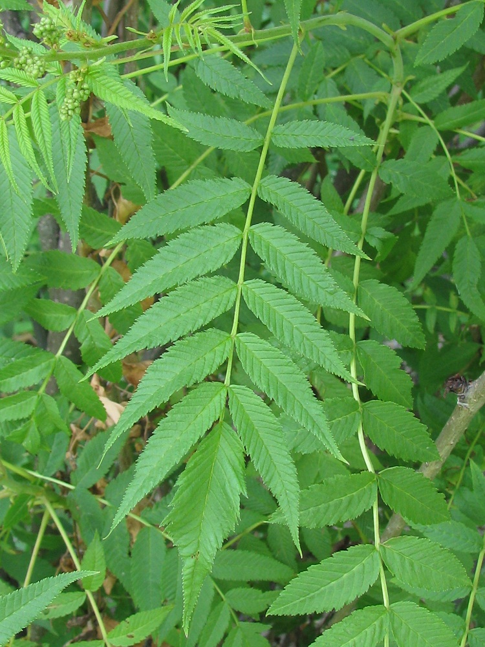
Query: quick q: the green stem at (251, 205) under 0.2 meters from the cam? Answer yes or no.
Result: no
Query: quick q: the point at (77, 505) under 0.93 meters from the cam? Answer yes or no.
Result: yes
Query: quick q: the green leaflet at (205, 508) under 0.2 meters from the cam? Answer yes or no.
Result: no
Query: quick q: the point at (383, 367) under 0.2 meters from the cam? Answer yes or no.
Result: no
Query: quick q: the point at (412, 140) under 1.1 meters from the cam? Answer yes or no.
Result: yes
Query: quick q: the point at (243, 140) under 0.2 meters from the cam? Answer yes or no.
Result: no
